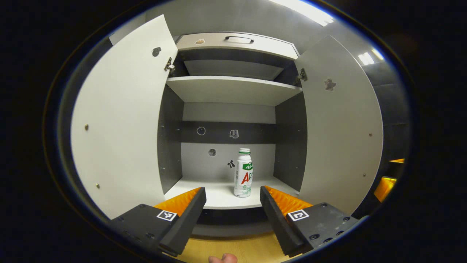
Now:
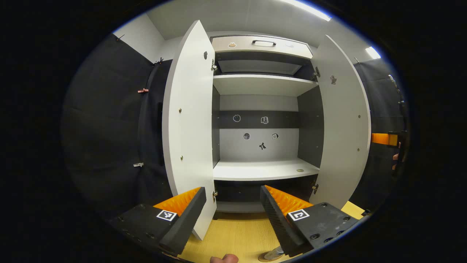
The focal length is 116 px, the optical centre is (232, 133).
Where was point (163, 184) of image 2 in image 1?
hidden
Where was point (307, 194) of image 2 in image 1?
hidden
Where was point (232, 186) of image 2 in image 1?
hidden
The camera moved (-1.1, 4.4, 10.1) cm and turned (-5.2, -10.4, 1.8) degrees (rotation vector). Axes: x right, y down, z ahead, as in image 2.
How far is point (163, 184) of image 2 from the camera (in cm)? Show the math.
Match in image 1: hidden, so can't triangulate
Depth by eye ≈ 76.7 cm
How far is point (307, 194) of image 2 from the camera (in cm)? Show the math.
Match in image 1: hidden, so can't triangulate
Depth by eye ≈ 42.3 cm
